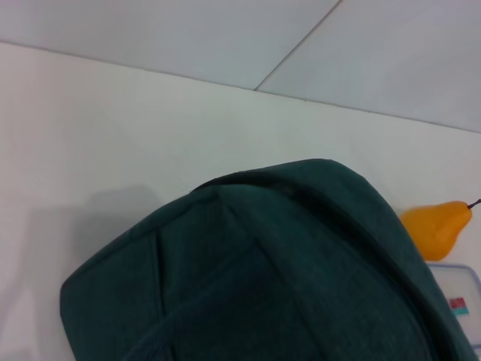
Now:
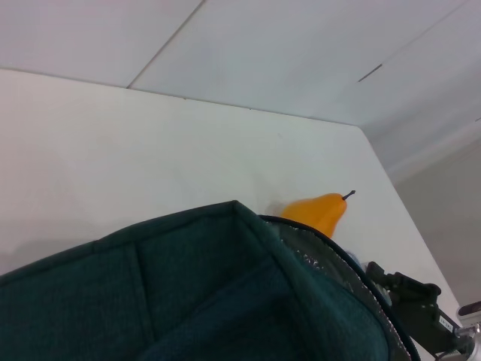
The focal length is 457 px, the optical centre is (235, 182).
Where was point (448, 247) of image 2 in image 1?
out of view
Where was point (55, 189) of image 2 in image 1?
[192, 178]
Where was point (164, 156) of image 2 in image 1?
[285, 155]
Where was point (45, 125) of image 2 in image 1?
[185, 122]
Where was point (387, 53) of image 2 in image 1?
out of view
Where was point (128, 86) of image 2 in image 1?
[255, 89]
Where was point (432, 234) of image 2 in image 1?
out of view
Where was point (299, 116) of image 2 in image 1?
[420, 121]
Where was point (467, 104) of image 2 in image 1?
out of view
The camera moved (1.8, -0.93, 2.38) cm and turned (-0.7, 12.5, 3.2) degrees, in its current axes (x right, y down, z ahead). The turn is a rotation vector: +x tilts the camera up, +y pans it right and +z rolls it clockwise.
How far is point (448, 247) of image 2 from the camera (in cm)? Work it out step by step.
In image 1: out of view, so can't triangulate
Estimated depth ~ 161.2 cm
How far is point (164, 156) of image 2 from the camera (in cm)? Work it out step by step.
In image 1: (285, 155)
Lens distortion: small
Corrected for the turn = (285, 155) rotated by (0.7, -12.5, -3.2) degrees = (183, 149)
Shift in x = 183 - 164 = 19 px
Pixels from centre = 183 - 235 = -52 px
Depth = (focal length * move right - pixels from centre * move ahead) / shift = (457 * 1.8 - (-52) * 2.38) / 19 = (822.6 - (-123.76)) / 19 = 946.36 / 19 = 49.8 cm
